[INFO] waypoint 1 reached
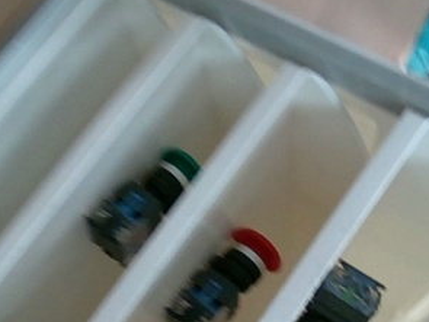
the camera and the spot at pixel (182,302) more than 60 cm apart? nope
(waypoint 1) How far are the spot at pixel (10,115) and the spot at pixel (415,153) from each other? Taking depth into account, the spot at pixel (10,115) and the spot at pixel (415,153) are 22.6 cm apart.
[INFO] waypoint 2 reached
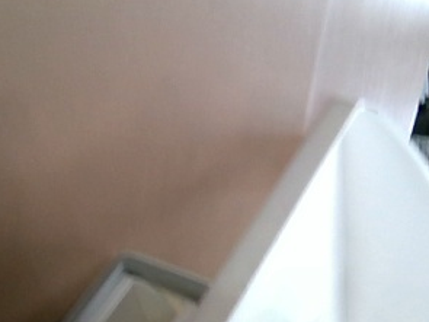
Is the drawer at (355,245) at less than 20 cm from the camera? nope
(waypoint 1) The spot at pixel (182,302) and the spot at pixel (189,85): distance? Going straight from the spot at pixel (182,302) to the spot at pixel (189,85) covers 13.1 cm.
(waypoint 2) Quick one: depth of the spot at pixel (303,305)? Looking through the camera, the spot at pixel (303,305) is about 25.6 cm away.
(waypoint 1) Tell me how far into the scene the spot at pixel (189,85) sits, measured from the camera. The camera sees the spot at pixel (189,85) at a depth of 34.8 cm.
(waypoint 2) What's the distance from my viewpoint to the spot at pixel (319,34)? Relative to the camera, the spot at pixel (319,34) sits at a depth of 77.7 cm.
